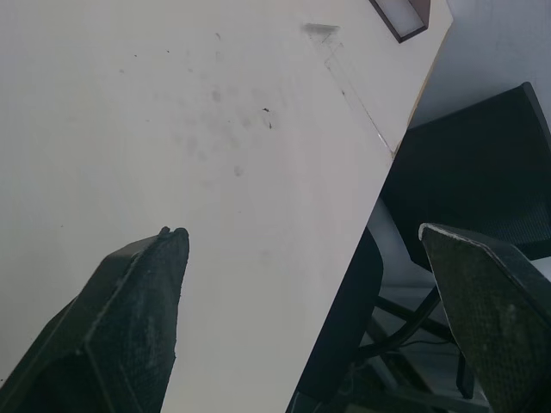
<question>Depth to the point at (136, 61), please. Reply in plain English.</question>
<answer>0.199 m or so.</answer>
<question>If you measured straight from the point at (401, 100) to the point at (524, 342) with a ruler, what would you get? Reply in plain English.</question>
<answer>~0.467 m</answer>
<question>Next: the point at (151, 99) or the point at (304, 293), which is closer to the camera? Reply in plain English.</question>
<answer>I'd say the point at (151, 99).</answer>
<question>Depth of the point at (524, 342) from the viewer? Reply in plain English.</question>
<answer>0.063 m.</answer>
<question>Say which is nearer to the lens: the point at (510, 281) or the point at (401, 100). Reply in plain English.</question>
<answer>The point at (510, 281) is in front.</answer>
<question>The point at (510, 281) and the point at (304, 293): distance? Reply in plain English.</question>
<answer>roughly 0.212 m</answer>
